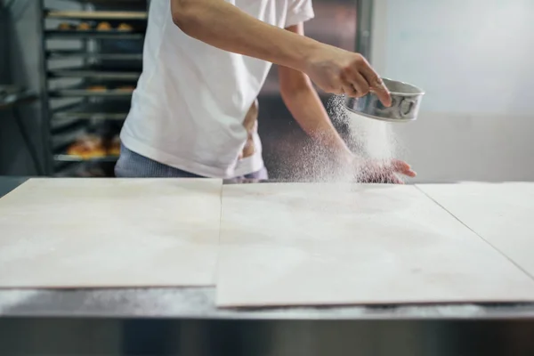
Tell me the distance from the viewpoint to pixel (265,124). [m] Digits only.
Answer:
3.17
Estimate the camera's range to the baking tray at (96,15). [m] Digits only.
Answer:
3.33
What's the range from the camera to pixel (437,141)? [m] Digits only.
Answer:
3.24
